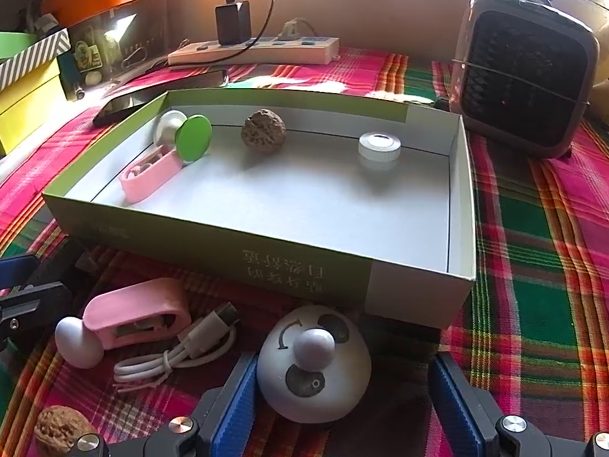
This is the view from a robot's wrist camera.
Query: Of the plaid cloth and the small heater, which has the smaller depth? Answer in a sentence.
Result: In the comparison between the plaid cloth and the small heater, the closer to the camera is the plaid cloth.
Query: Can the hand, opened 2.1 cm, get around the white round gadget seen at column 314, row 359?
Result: nope
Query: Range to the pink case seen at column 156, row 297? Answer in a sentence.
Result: The pink case seen at column 156, row 297 appears at a camera distance of 12.0 cm.
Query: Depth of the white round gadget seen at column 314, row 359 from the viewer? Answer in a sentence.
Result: Relative to the camera, the white round gadget seen at column 314, row 359 sits at a depth of 10.6 cm.
